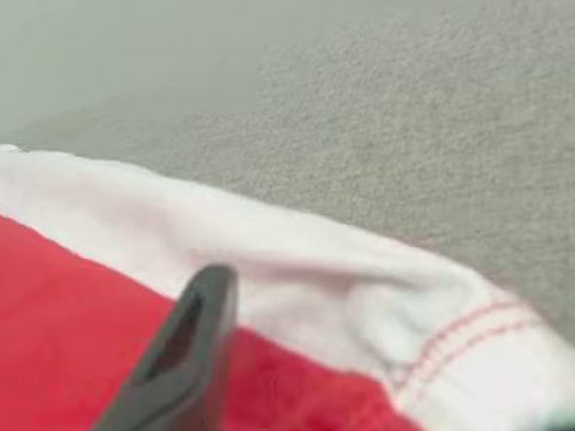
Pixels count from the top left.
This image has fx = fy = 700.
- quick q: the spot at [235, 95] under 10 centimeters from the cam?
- no
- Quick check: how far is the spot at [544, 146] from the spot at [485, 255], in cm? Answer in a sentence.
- Going straight from the spot at [544, 146] to the spot at [485, 255] covers 3.4 centimeters.
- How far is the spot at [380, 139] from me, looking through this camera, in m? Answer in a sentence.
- The camera sees the spot at [380, 139] at a depth of 0.185 meters.
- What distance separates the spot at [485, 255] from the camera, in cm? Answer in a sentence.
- The depth of the spot at [485, 255] is 13.2 centimeters.
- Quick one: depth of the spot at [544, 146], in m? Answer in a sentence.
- The spot at [544, 146] is at a depth of 0.150 meters.
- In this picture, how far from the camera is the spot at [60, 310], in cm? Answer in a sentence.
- The z-distance from the camera to the spot at [60, 310] is 17.0 centimeters.
